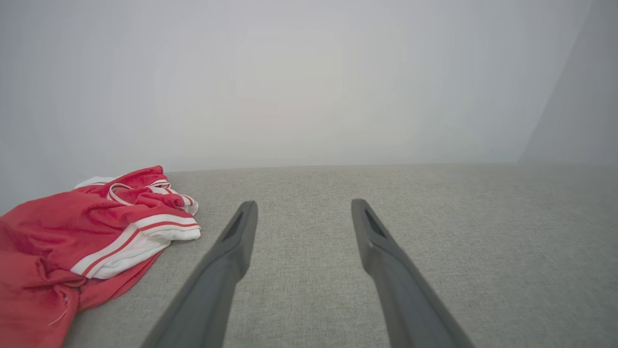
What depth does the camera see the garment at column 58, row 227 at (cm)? about 22.1 cm
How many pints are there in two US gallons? 16 pints
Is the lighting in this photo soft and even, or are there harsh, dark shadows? Soft and even
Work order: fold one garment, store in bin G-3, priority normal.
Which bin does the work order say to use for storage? The work order says to use bin G-3.
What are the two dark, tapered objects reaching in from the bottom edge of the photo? Gripper fingers
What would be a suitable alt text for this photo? A red and white garment lies crumpled on a grey surface in front of two gripper fingers.
